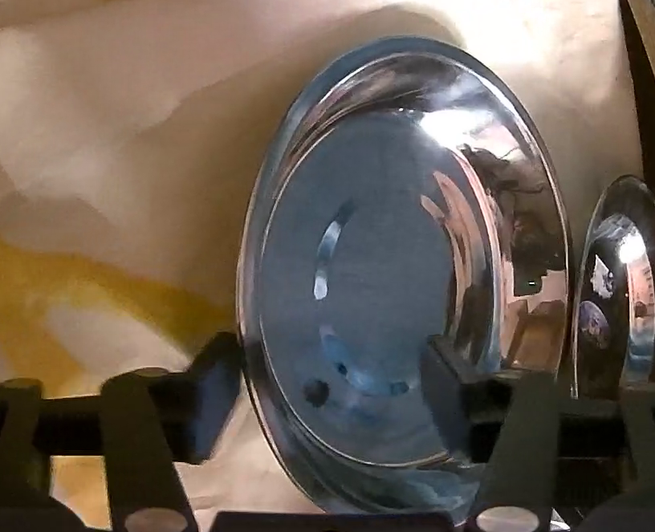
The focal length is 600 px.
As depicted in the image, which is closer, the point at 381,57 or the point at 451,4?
the point at 381,57

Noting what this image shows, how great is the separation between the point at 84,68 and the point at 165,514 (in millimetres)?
101

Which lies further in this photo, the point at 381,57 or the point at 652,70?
the point at 652,70

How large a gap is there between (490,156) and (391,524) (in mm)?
156

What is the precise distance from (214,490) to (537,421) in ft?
0.387

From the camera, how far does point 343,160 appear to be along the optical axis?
168mm

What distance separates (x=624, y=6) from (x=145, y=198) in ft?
0.833

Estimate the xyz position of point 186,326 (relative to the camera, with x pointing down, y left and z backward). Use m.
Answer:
(0.017, 0.038, -0.163)

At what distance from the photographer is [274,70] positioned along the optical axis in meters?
0.160

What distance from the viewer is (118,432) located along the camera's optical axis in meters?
0.080

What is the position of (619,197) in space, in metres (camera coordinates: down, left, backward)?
(-0.032, -0.150, -0.285)

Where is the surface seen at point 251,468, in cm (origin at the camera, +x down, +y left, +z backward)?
(6.3, 2.3, -17.9)

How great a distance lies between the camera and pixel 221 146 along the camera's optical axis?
0.158 m

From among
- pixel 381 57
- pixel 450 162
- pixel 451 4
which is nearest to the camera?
pixel 381 57

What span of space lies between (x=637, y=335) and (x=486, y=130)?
21.0cm

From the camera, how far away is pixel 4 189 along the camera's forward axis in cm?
11.9

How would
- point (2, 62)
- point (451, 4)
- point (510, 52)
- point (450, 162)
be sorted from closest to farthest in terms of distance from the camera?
point (2, 62)
point (450, 162)
point (451, 4)
point (510, 52)

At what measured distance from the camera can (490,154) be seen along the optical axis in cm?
19.7

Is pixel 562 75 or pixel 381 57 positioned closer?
pixel 381 57

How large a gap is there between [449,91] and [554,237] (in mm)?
64

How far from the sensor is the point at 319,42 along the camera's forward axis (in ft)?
0.550

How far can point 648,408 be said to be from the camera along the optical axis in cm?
8.4

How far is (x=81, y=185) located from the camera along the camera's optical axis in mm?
133
